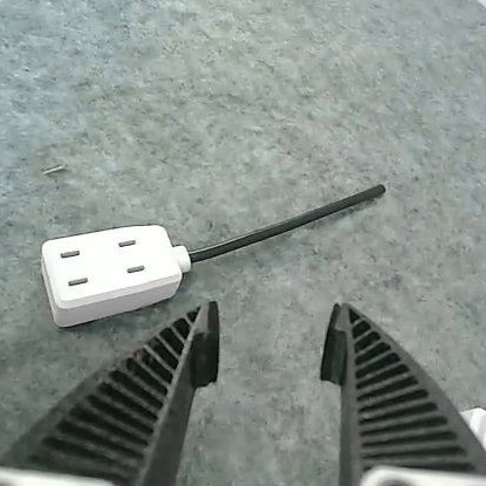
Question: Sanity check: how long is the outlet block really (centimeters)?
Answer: Looks like 5.8 cm.

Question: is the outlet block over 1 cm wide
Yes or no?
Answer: Yes

